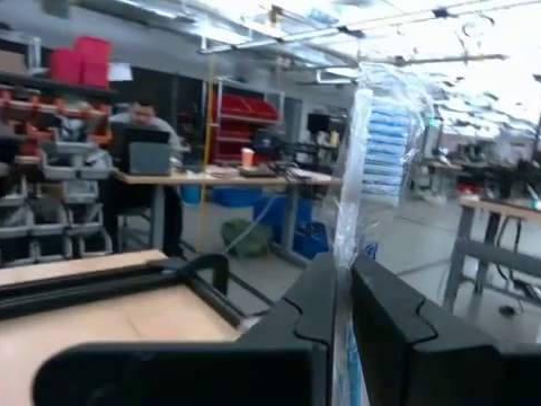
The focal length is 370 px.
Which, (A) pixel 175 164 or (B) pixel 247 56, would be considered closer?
(A) pixel 175 164

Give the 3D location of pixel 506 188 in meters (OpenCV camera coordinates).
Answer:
(1.627, -0.097, 2.346)

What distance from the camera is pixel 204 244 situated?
10.338ft

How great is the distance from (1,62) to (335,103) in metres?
4.27

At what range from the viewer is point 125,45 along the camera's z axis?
14.621ft

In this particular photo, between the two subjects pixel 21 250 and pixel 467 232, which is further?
pixel 467 232

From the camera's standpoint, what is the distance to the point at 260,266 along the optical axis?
2.94m

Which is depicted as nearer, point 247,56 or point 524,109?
point 524,109

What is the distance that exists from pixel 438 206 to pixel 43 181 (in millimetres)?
4692

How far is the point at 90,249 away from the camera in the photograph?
6.992ft

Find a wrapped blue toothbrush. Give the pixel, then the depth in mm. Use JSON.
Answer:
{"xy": [377, 148], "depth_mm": 99}

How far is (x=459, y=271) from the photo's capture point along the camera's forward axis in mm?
2346

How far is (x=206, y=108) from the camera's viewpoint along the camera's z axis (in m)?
4.68

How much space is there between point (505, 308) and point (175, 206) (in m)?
2.52

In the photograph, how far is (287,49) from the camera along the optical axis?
502.3cm

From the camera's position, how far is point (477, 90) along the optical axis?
436.4 centimetres

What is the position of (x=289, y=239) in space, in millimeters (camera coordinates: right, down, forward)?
(170, 321, 3187)

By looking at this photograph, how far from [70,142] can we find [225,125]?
2.92 metres
